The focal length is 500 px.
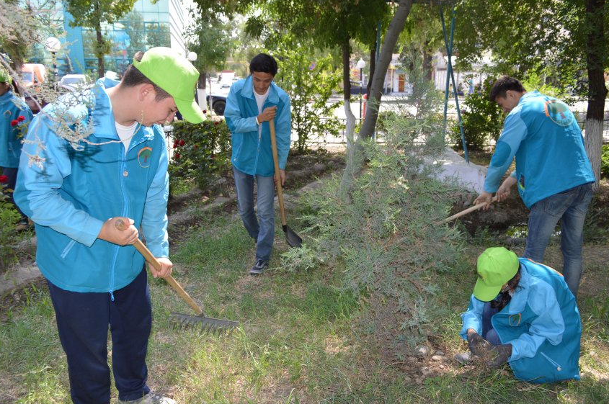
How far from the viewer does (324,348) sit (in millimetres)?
3181

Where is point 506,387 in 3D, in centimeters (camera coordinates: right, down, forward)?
(112, 103, 278)

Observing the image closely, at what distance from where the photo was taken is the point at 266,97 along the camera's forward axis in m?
4.48

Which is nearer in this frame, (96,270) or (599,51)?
(96,270)

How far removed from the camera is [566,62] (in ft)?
24.7

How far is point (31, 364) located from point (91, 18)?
38.0ft

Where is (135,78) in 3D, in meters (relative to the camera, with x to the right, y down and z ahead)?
(-0.69, -0.50, 2.05)

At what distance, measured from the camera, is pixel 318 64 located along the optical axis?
9552 millimetres

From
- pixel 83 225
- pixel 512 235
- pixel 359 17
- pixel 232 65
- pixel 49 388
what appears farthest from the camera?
pixel 232 65

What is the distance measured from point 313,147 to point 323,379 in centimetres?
863

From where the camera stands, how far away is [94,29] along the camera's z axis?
49.2 ft

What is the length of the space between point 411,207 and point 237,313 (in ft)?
5.30

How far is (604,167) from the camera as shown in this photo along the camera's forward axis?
30.3ft

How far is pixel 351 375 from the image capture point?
2892 mm

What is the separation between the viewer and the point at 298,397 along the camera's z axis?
9.04 feet

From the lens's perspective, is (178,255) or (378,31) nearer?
(178,255)

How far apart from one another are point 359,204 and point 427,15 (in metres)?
7.50

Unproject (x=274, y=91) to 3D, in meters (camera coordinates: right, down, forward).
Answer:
(-0.27, -0.99, 4.49)

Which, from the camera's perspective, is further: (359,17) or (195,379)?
(359,17)

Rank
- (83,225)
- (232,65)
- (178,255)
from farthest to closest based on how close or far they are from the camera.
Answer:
(232,65), (178,255), (83,225)

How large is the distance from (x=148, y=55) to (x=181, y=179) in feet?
16.5

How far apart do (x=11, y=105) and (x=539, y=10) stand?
7.46 m

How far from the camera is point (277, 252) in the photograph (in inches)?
192
